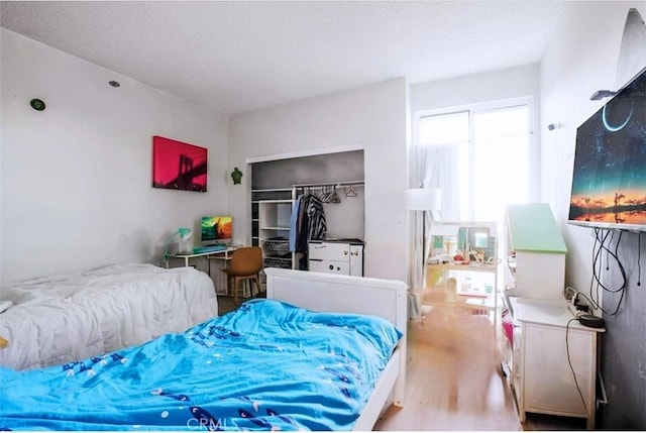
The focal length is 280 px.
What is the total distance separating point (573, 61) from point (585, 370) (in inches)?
81.0

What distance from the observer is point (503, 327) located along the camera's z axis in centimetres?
230

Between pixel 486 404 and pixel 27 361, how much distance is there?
9.35ft

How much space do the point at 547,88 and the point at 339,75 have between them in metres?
2.07

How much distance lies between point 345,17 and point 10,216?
3.26 metres

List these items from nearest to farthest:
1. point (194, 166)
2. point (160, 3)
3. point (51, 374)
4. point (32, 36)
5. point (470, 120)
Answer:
point (51, 374) → point (160, 3) → point (32, 36) → point (470, 120) → point (194, 166)

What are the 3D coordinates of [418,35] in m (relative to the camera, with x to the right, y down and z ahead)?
(0.84, -1.60, 2.51)

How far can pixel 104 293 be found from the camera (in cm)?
216

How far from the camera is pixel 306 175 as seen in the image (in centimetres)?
426

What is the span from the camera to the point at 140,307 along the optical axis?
230 cm

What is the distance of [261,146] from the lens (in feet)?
14.1

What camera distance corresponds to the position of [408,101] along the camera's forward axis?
344 centimetres

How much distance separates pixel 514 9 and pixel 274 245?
3736mm

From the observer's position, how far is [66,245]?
276 cm

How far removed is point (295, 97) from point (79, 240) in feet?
9.81

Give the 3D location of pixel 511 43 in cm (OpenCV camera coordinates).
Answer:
(177, -162, 266)

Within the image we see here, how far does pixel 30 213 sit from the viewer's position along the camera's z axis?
8.29 feet

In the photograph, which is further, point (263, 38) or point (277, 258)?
point (277, 258)

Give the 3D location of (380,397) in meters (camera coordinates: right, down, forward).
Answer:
(0.28, 0.90, 1.42)

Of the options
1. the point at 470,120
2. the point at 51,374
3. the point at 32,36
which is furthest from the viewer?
the point at 470,120

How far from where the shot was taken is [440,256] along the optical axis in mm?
3070

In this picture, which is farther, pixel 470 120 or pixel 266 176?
pixel 266 176

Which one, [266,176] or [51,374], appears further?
[266,176]
